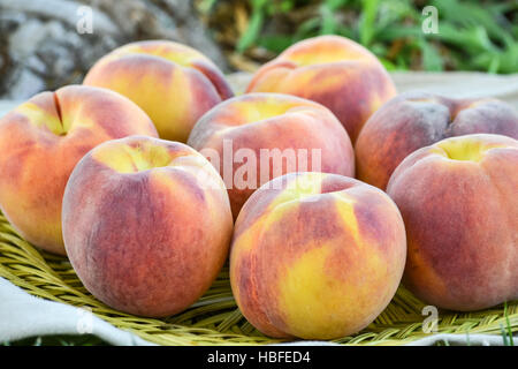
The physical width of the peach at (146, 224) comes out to 0.069 metres.
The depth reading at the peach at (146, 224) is 0.398 metres.
